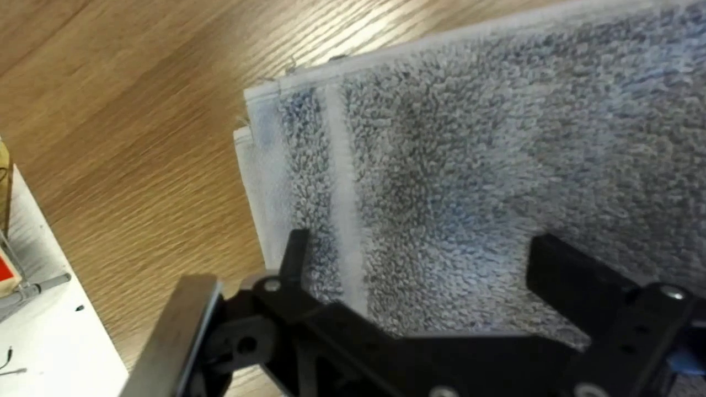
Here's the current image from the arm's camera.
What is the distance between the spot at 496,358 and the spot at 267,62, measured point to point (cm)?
15.5

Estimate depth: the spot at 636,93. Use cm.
14.8

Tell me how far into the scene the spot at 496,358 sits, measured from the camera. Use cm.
8.8

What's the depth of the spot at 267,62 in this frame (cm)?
18.6

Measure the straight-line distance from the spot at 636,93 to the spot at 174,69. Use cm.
20.0

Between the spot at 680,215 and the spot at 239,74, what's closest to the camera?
spot at 680,215

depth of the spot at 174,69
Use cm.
19.9

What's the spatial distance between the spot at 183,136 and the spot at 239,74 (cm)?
4.4

